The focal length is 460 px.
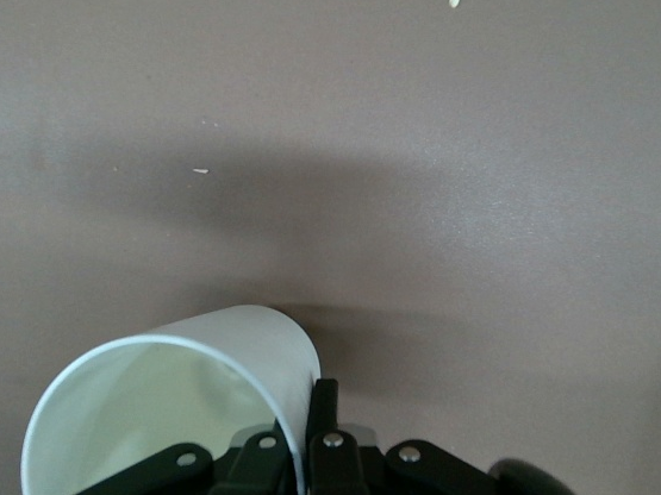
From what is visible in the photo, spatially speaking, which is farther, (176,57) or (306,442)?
(176,57)

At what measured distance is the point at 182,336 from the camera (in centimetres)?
11.9

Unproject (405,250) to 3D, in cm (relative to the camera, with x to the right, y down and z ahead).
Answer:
(3.2, 0.1, 19.6)

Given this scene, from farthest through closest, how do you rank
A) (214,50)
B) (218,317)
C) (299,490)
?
(214,50) > (218,317) > (299,490)

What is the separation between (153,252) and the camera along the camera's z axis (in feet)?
0.680

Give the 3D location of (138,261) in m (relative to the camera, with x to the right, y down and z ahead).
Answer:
(-0.086, 0.006, 0.208)

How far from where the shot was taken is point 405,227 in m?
0.195

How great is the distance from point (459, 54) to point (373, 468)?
0.519 ft

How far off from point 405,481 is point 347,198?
11.8 cm

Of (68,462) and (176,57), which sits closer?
(68,462)

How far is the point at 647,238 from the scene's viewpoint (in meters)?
0.186

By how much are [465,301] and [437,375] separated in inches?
1.36

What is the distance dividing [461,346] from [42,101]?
214mm

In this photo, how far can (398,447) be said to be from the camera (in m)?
0.114

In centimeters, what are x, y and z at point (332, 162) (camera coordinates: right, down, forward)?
(0.1, -3.6, 19.6)

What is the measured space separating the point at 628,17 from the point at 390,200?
12.0cm

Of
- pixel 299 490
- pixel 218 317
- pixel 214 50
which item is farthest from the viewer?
pixel 214 50

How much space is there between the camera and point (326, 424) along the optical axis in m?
0.131

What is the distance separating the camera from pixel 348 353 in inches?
8.01

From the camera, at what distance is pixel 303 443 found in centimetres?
12.2

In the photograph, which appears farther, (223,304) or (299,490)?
(223,304)

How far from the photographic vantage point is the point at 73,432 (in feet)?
0.435

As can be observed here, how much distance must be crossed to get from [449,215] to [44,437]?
15.7 centimetres
